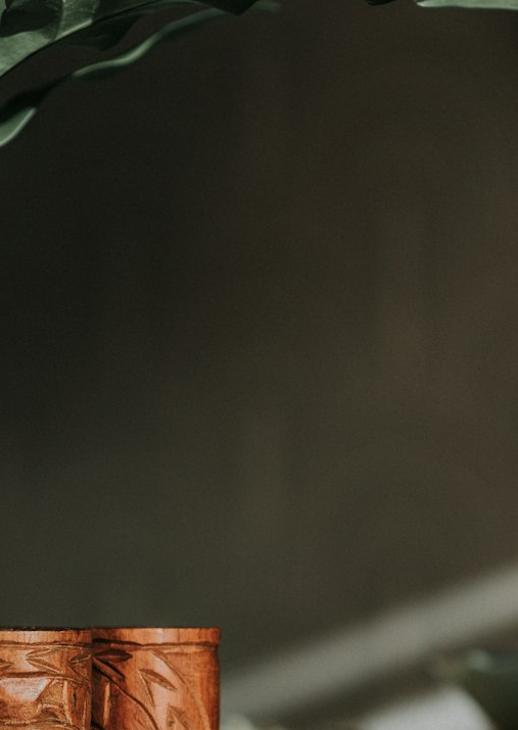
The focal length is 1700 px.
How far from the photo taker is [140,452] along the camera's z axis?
3178mm

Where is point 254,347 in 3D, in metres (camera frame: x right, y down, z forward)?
(-0.01, -0.03, 3.12)

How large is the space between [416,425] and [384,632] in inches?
14.5

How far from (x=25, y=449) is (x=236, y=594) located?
0.52 m

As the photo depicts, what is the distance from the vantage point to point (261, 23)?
323 centimetres

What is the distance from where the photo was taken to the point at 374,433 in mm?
3032

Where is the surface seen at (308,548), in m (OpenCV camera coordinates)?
(0.09, 0.33, 3.05)

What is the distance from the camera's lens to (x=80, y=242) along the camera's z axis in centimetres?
330

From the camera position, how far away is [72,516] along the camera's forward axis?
10.6 feet

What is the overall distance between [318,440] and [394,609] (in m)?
0.33

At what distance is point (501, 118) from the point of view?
301 centimetres

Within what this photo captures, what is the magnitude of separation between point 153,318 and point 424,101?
634 millimetres

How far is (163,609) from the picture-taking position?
3104 millimetres

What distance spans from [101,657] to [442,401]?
228 centimetres

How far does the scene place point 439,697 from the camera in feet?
9.66

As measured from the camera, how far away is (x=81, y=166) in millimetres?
3324

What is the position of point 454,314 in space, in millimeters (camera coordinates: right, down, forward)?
(340, -86, 2997)

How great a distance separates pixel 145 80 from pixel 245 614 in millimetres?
1042
